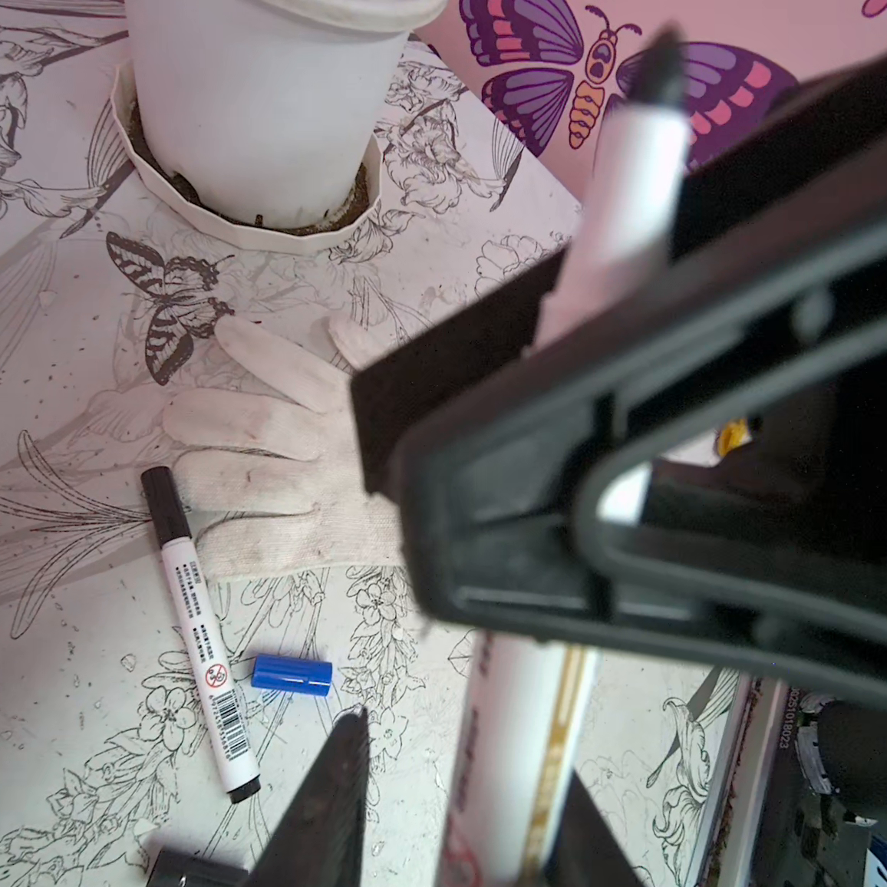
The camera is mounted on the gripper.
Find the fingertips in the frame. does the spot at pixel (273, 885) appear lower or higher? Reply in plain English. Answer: In the frame, the spot at pixel (273, 885) appears lower than the fingertips.
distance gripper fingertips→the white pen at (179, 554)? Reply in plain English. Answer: roughly 7.0 inches
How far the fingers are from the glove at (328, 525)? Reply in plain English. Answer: 7.2 inches in a straight line.
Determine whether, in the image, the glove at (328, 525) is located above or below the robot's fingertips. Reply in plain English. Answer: In the image, the glove at (328, 525) is above the robot's fingertips.
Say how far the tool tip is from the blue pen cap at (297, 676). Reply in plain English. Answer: Something like 6.1 inches.
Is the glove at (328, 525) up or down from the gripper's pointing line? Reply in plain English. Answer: Shift down.
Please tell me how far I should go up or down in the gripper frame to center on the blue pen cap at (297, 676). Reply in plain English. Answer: It's 3.9 inches down in the gripper's frame.
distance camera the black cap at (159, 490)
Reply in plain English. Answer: That's 9.3 inches.
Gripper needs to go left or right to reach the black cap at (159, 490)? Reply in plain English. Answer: Left, no doubt.
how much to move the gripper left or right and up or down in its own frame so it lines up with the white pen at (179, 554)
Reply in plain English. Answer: You'd move 4.6 inches left and 2.1 inches down.
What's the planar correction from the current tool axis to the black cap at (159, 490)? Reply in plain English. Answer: Go 5.1 inches left and 1.3 inches down.
